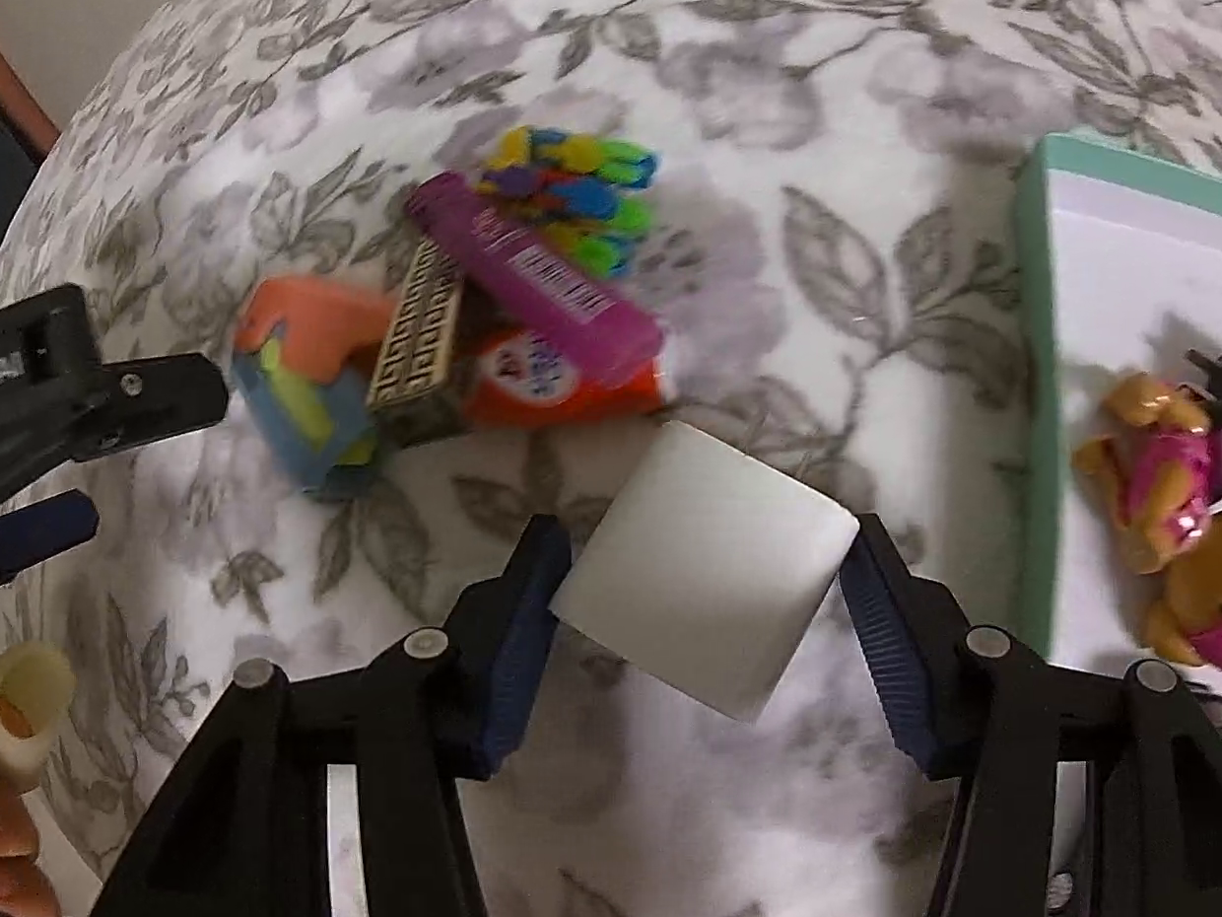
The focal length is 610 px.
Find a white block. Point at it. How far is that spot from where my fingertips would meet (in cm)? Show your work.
Where the fingertips would meet: at (703, 539), depth ≈ 12.9 cm
White block: at (710, 564), depth ≈ 9.8 cm
Ahead = object depth - fingertip depth = 9.8 - 12.9 = -3.1 cm
Right of the fingertips ≈ 0.1 cm
Down from the fingertips ≈ -0.4 cm
Distance = √(ahead² + right² + down²) = √((-3.1)² + 0.1² + (-0.4)²) = 3.1 cm
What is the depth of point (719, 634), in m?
0.09
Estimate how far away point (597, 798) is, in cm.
11.3
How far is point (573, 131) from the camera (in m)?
0.19
